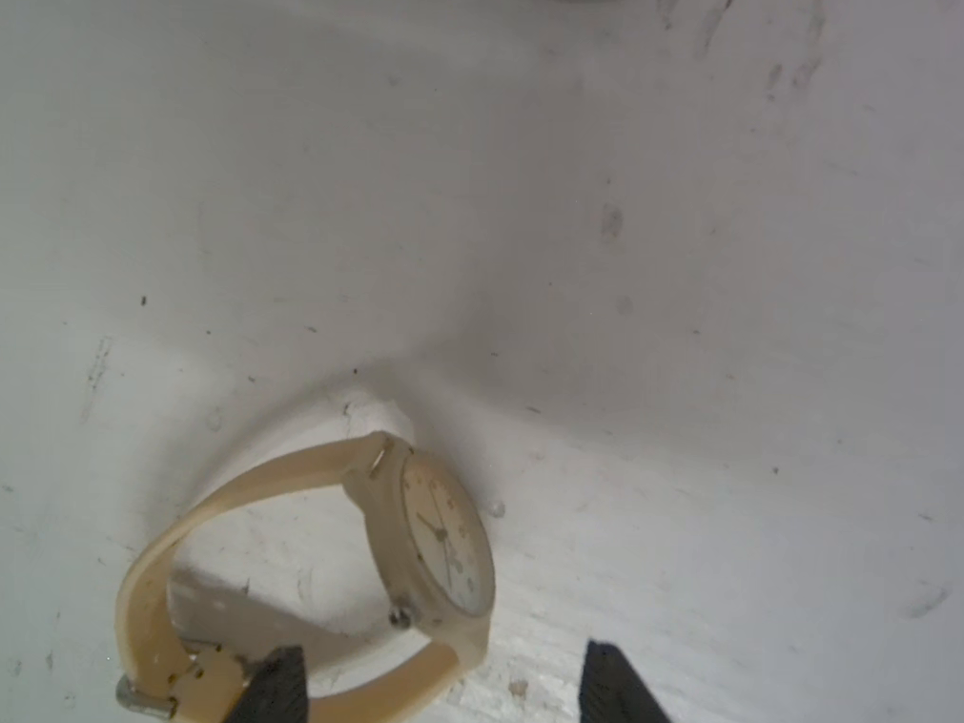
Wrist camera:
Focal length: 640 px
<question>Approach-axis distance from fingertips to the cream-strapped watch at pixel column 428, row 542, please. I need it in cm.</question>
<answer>approx. 1.8 cm</answer>
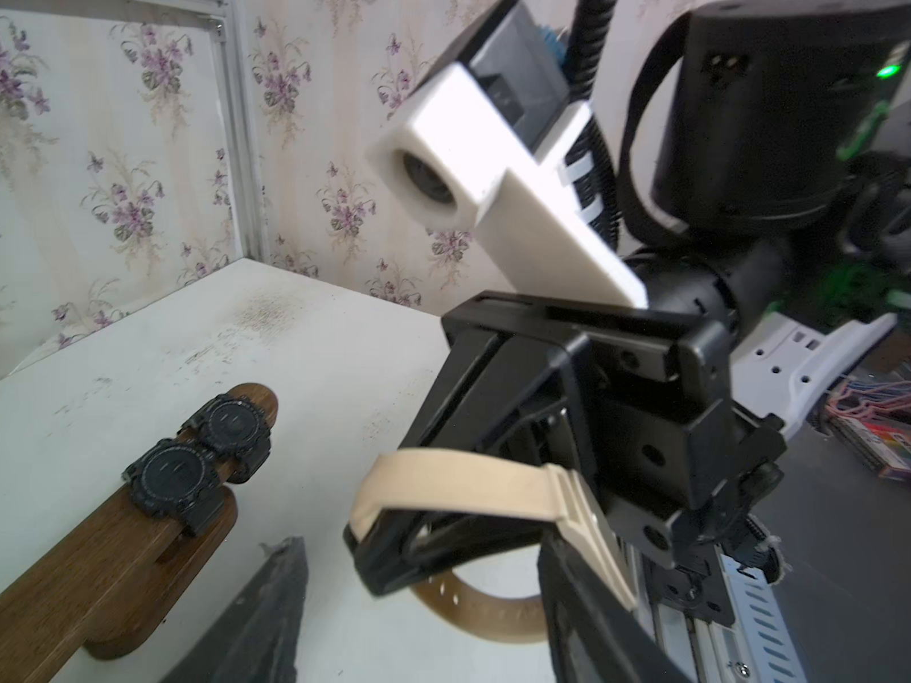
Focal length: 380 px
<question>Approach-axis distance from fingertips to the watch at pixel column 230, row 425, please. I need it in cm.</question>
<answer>approx. 18.9 cm</answer>
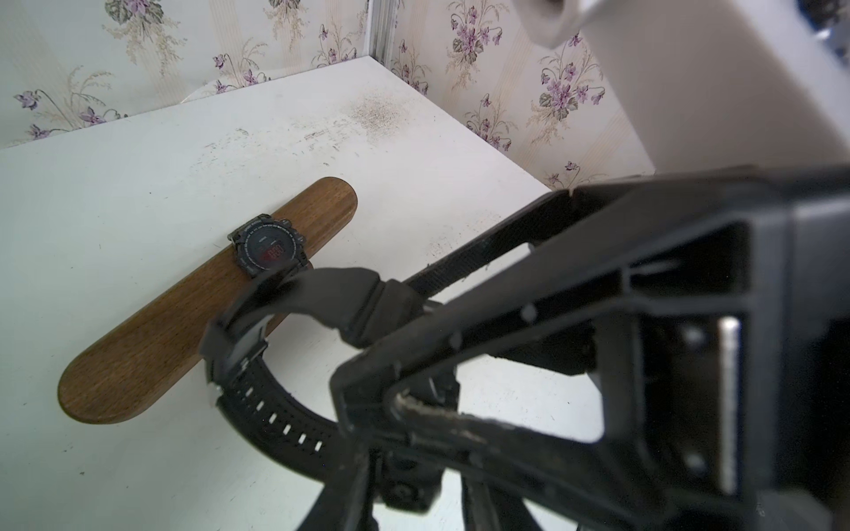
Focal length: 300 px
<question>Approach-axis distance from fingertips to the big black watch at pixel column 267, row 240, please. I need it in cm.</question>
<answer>approx. 16.6 cm</answer>
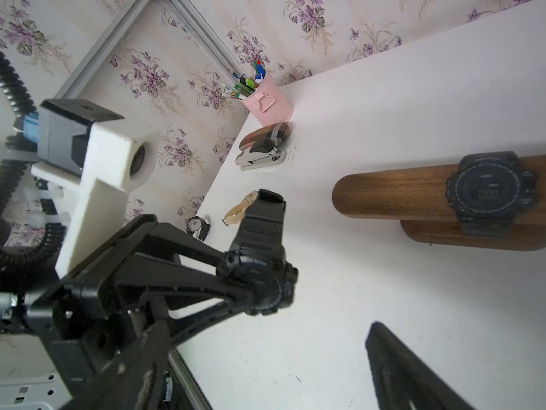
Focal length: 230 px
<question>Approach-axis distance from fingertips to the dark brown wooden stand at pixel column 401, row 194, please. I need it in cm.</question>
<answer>approx. 15.8 cm</answer>
